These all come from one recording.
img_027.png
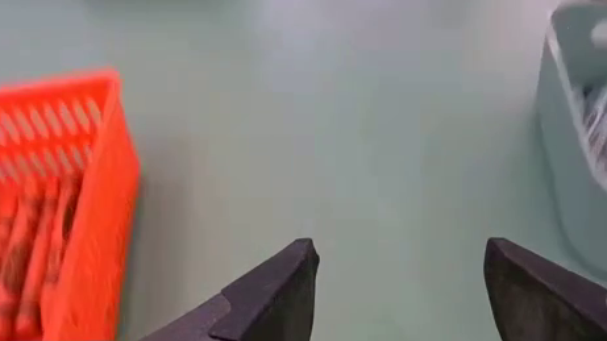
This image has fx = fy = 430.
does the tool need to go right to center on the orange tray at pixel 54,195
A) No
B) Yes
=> A) No
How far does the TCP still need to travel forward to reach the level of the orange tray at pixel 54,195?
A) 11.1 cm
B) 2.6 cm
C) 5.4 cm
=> A) 11.1 cm
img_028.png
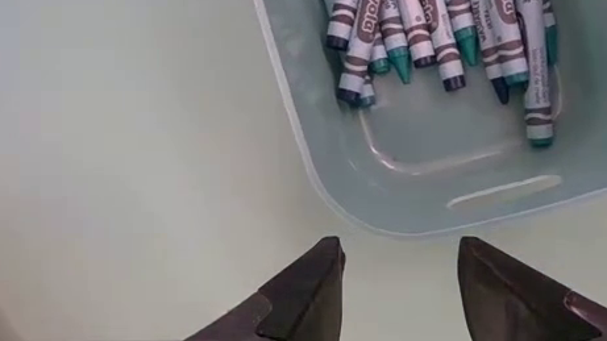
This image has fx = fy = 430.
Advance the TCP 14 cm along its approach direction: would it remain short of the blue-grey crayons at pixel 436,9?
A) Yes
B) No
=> B) No
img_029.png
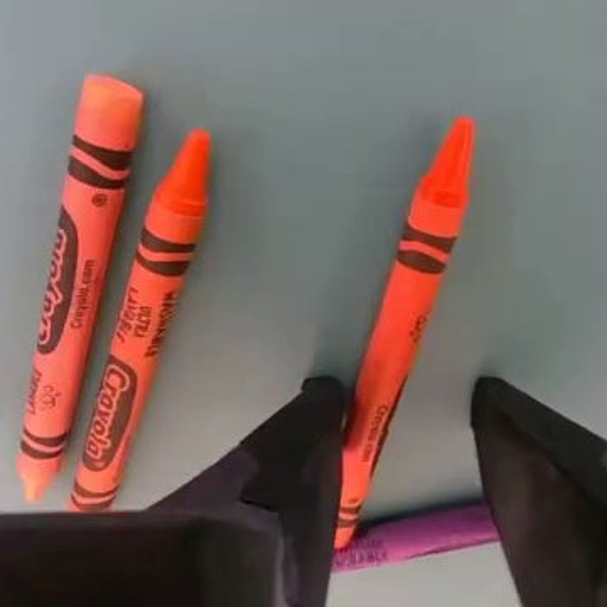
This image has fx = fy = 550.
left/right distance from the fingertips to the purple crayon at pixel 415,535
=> right 0.2 cm
